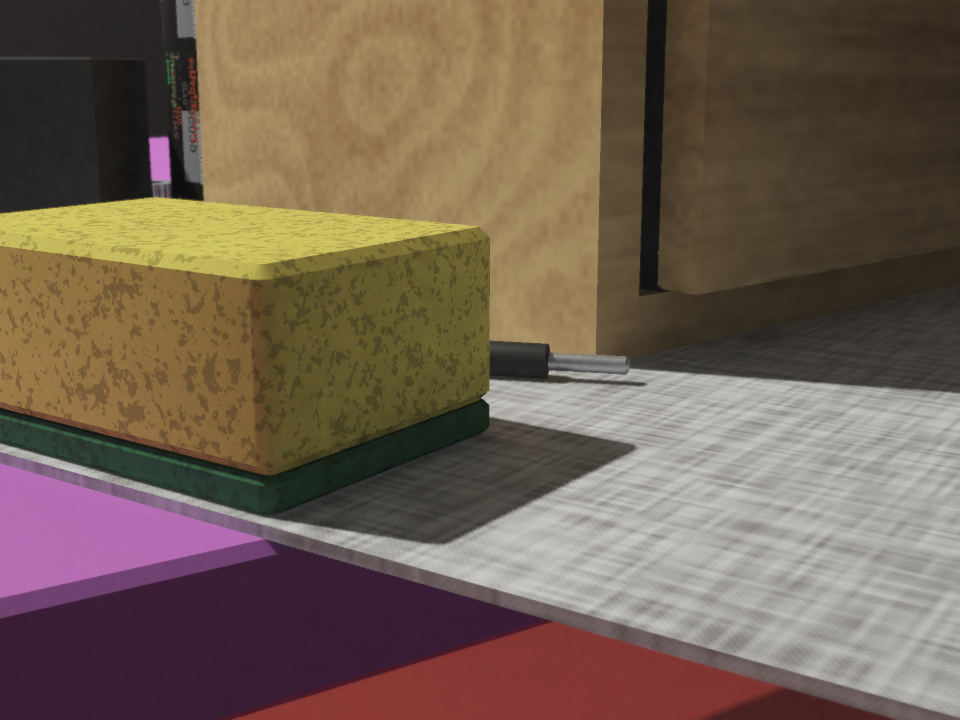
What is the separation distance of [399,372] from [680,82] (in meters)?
0.115

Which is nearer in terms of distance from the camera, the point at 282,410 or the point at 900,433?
the point at 282,410

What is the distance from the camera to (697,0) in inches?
11.01

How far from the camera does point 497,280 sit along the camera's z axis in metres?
0.311

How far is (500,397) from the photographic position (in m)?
0.263

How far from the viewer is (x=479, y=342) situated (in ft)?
0.758

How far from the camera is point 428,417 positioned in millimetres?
224

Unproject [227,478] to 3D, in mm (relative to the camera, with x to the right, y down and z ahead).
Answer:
(-39, 18, 196)

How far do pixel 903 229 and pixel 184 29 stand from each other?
0.839 ft

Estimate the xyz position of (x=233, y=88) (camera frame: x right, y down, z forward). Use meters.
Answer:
(-0.076, -0.083, 0.388)

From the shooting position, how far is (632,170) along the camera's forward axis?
0.942ft

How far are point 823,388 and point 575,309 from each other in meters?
0.058

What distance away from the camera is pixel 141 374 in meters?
0.203

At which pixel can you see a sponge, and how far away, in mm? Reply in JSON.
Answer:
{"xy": [241, 344], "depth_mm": 188}

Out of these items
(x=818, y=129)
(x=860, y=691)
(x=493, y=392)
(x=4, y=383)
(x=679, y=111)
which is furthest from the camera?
(x=818, y=129)

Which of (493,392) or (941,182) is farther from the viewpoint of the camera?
(941,182)

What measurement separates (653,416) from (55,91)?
0.922 ft

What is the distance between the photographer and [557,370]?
0.277 m
